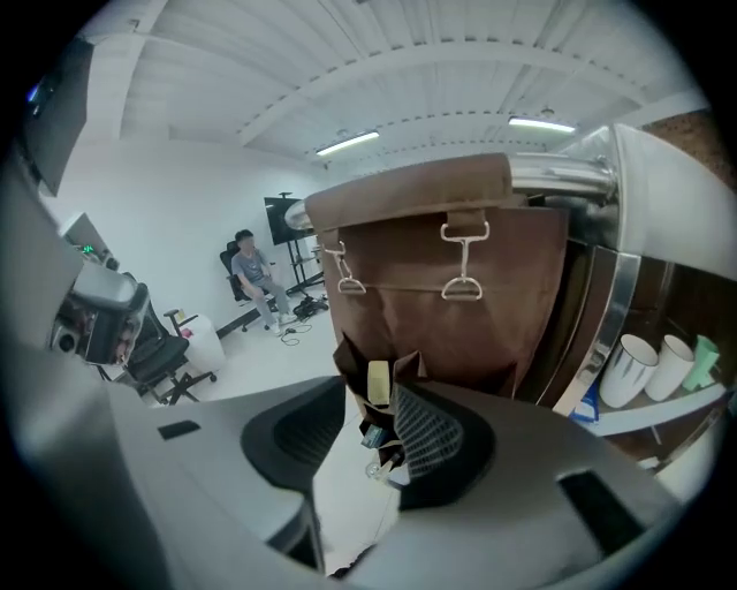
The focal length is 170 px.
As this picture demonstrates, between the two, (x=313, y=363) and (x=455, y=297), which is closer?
(x=455, y=297)

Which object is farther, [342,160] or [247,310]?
[342,160]

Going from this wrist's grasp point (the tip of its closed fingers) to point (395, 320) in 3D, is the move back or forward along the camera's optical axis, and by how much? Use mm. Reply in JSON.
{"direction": "forward", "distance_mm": 88}

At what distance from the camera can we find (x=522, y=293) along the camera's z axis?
0.392ft

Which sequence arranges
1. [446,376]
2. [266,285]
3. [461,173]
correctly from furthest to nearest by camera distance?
[266,285] → [446,376] → [461,173]

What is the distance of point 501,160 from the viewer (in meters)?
0.073

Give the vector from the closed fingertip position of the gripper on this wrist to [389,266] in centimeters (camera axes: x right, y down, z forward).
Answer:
(2.7, -7.7, 5.7)

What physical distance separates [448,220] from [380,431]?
11.98 inches

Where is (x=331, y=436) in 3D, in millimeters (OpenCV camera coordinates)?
(-22, 84, 83)

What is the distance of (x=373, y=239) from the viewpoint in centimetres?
15.9

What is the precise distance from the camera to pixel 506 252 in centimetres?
11.3

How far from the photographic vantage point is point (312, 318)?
2363mm

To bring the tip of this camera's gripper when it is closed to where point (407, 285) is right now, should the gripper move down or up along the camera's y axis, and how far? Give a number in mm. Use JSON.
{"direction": "up", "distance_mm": 59}

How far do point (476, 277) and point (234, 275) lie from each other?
2.736 metres

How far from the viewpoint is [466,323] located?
154 millimetres

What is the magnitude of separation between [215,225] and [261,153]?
1.645 m

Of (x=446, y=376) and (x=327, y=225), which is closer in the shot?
(x=327, y=225)

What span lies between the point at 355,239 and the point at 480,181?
0.118 metres

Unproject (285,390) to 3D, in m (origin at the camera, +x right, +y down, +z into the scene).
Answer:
(-0.042, 0.049, 0.075)

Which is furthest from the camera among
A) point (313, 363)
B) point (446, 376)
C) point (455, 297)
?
point (313, 363)

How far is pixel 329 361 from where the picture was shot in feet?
5.261

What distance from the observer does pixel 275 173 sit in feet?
8.798

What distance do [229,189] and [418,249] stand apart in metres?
3.264

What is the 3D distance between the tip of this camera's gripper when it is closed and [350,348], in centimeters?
14.9

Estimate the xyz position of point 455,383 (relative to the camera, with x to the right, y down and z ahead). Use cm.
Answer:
(11.2, 11.8, 19.7)

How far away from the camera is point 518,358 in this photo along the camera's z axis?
143mm

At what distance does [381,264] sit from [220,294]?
112.33 inches
